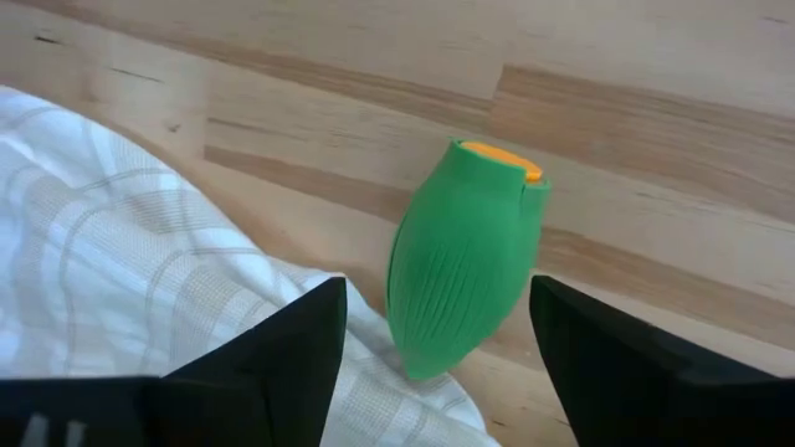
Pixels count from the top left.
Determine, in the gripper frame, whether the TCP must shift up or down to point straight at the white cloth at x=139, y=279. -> Down.
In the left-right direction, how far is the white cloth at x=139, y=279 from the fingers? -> 12.1 centimetres left.
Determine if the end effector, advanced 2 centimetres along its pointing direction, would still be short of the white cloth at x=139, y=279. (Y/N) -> Y.
